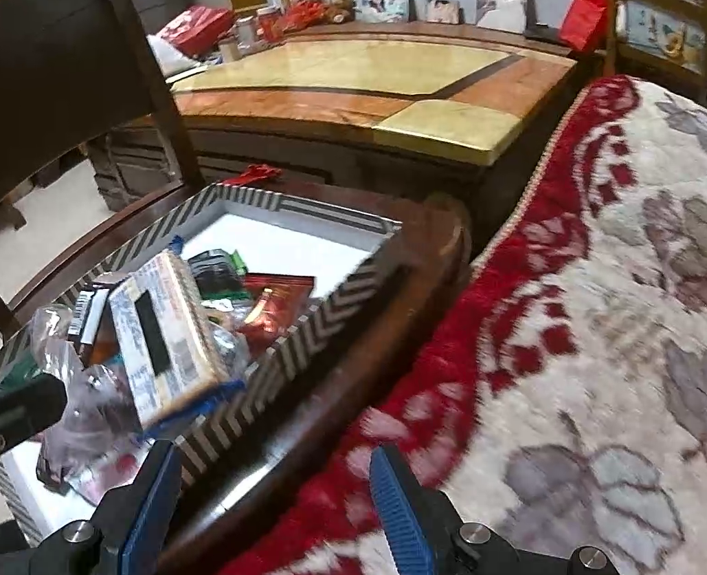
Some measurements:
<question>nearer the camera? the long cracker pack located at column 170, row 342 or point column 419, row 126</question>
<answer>The long cracker pack located at column 170, row 342 is closer.</answer>
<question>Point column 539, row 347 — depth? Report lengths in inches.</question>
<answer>Estimated at 10.9 inches.</answer>
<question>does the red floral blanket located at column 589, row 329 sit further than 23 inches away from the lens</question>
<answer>No.</answer>
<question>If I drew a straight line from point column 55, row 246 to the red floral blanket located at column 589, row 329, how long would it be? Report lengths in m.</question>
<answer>~1.729 meters</answer>
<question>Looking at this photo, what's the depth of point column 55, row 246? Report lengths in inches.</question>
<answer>It's about 53.8 inches away.</answer>
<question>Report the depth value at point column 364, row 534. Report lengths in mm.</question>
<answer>The camera is 198 millimeters from point column 364, row 534.</answer>
